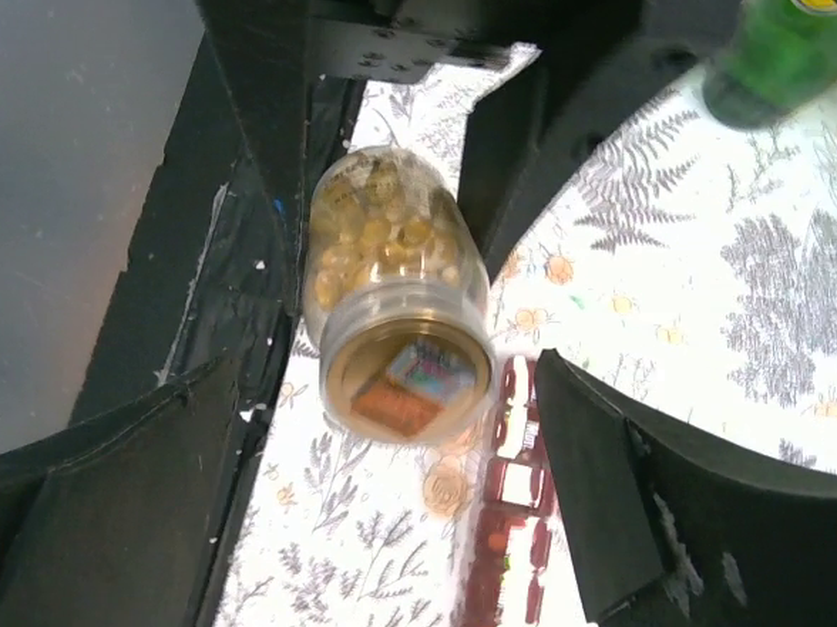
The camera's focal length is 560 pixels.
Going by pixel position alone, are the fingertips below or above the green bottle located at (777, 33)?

Below

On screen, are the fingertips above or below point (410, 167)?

Below

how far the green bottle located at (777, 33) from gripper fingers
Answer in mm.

Approx. 297 mm

